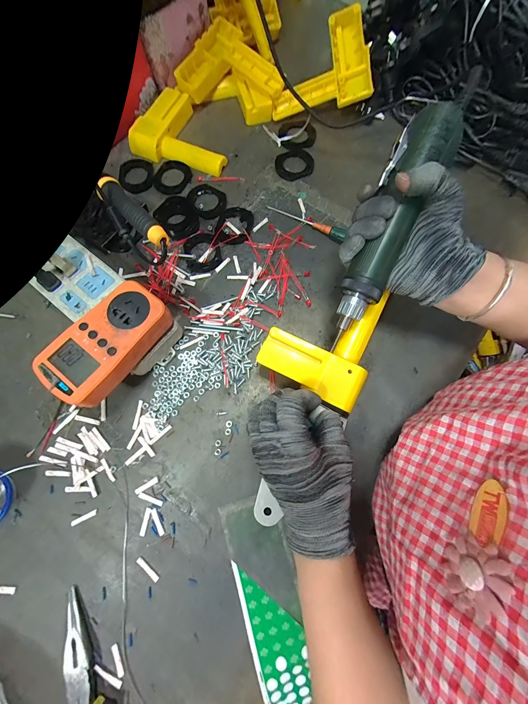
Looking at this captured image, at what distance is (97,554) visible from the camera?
11.00 inches

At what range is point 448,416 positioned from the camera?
0.21 meters

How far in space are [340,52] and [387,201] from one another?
0.35m

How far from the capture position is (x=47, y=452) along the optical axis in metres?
0.30

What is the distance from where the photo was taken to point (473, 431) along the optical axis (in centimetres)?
19.4

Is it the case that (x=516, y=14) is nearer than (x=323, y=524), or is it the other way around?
(x=323, y=524)

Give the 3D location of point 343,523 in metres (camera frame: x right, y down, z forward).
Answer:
(0.065, 0.141, 0.218)

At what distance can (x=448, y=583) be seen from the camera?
159 mm

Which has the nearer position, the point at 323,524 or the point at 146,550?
the point at 323,524

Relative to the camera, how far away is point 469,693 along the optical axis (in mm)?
130

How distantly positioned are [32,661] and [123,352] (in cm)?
31.4

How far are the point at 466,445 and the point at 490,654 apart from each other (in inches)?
4.34

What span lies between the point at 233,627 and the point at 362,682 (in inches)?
5.18

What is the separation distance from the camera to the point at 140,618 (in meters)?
0.27

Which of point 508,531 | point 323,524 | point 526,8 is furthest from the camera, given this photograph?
point 526,8

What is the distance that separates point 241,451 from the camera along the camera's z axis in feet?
0.99

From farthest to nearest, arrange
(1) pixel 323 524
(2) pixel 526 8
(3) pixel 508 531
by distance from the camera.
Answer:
(2) pixel 526 8, (1) pixel 323 524, (3) pixel 508 531

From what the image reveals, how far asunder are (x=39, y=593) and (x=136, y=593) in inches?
3.89

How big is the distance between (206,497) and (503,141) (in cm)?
63.6

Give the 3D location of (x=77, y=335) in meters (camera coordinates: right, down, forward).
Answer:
(-0.184, -0.017, 0.263)

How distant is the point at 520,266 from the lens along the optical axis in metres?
0.26

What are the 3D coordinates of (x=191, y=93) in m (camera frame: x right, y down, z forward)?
(-0.113, -0.406, 0.418)
